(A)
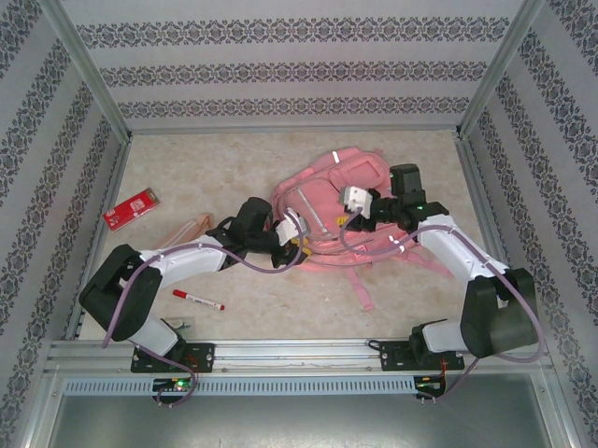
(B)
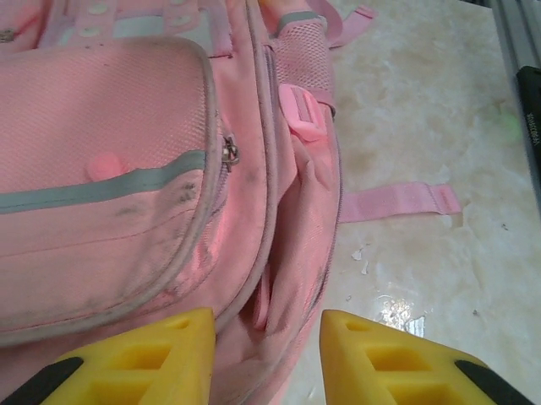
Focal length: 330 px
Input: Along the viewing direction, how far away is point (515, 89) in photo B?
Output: 353 mm
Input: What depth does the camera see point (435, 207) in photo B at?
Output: 258 mm
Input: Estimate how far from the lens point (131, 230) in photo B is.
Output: 127 mm
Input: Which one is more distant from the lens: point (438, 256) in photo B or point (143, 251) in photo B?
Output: point (438, 256) in photo B
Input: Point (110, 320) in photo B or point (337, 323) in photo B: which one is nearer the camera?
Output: point (337, 323) in photo B
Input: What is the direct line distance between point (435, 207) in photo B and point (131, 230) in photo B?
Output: 226 mm
